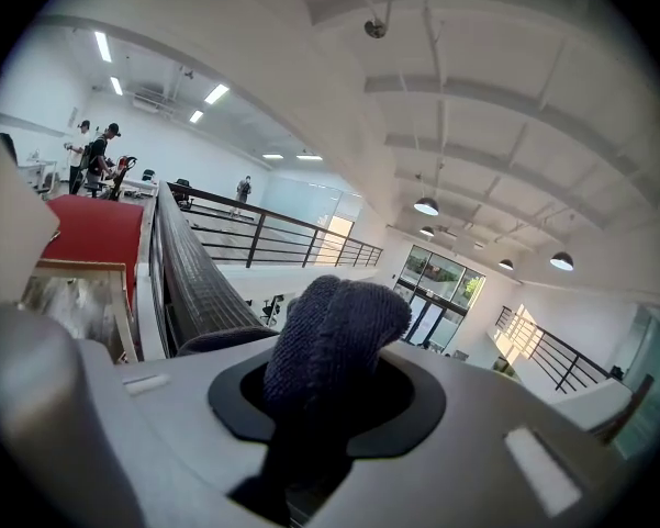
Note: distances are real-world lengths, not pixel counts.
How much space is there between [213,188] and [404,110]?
7.037 meters

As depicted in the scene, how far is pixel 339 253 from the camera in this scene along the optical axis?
172.11 inches

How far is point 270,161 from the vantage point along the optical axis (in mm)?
6696

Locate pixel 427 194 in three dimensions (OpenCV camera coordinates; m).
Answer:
(3.195, -2.252, 4.738)

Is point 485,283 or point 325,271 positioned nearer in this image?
point 325,271

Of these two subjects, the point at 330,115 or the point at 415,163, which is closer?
the point at 330,115

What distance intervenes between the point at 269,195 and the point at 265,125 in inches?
119.91

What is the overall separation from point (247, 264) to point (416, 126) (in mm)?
3951

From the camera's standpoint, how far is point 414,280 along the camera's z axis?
6.819 metres

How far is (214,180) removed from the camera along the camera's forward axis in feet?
18.183

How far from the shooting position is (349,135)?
2.473m

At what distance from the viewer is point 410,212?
6.405m

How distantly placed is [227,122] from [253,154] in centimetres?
210.2

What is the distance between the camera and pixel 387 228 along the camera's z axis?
23.254 feet

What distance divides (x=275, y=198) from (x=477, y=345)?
1061.7cm

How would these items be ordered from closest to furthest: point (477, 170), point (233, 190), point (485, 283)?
point (477, 170) < point (485, 283) < point (233, 190)

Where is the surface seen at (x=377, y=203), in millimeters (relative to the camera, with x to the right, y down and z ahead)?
(1430, -1831, 4772)

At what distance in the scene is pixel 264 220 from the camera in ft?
6.917

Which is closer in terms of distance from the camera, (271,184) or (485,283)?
(485,283)

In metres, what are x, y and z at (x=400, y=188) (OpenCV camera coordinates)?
(2.465, -2.655, 5.275)

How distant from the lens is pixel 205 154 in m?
4.762

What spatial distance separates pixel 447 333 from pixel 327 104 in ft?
27.712

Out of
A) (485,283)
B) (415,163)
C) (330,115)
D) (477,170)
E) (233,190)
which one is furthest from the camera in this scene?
(233,190)
